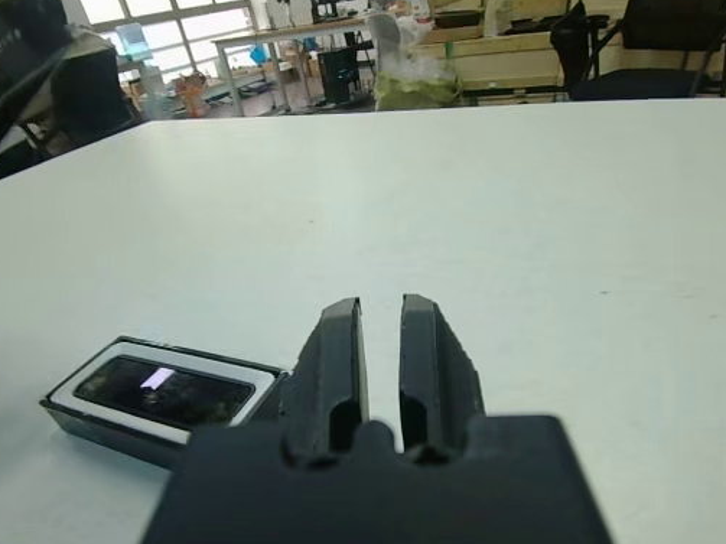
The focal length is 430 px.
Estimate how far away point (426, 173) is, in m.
0.431
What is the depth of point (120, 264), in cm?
35.3
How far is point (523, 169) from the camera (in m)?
0.402
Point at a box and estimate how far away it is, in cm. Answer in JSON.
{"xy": [127, 422], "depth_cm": 17.8}
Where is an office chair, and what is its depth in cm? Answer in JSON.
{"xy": [673, 20], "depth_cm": 186.5}
